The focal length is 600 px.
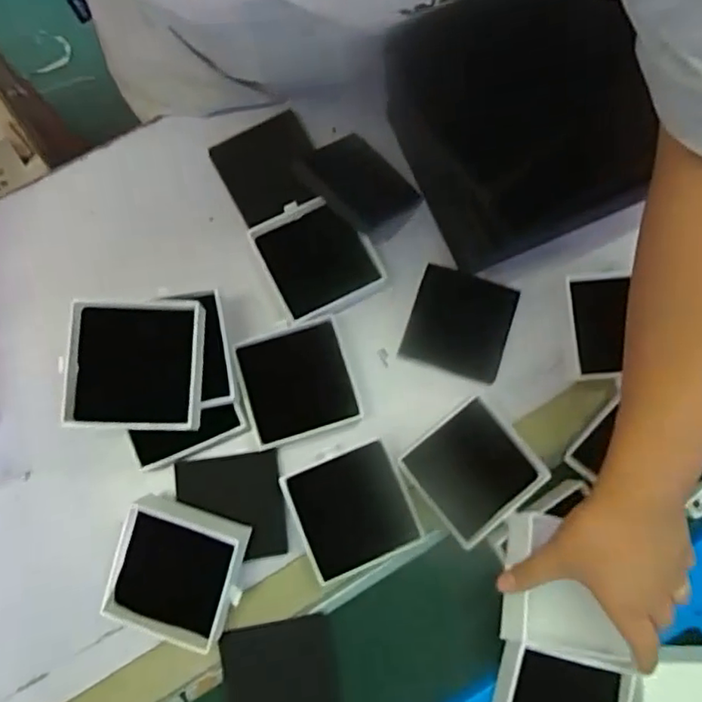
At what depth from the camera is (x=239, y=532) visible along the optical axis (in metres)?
0.446

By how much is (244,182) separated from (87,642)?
40.3cm

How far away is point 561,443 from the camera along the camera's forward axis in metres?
0.541

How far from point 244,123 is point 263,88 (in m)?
0.037

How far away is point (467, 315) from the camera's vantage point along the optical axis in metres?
0.514

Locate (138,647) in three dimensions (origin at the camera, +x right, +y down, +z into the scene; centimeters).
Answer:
(-16.5, 23.0, 46.4)

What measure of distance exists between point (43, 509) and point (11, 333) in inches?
5.98

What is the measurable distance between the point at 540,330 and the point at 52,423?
0.424m

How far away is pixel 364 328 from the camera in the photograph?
0.517 meters

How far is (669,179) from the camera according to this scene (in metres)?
0.310

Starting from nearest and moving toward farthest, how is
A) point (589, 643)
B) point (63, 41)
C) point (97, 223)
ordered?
point (589, 643)
point (97, 223)
point (63, 41)

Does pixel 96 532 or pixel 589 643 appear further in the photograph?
pixel 96 532

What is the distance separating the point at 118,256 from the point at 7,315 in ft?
0.348

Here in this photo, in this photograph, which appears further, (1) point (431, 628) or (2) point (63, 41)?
(2) point (63, 41)

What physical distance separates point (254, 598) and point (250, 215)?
323 mm

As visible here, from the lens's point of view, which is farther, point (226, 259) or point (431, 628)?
point (431, 628)

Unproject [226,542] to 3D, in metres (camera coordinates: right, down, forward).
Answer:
(-0.090, 0.138, 0.431)

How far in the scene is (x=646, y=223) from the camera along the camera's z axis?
326 millimetres

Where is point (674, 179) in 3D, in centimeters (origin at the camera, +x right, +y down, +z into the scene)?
(16.6, -8.8, 30.6)

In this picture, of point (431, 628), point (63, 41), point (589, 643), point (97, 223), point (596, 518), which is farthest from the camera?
point (63, 41)

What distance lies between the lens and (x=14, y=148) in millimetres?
862

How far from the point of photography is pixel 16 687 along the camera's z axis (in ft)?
1.521

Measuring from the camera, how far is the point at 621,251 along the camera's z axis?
0.499m
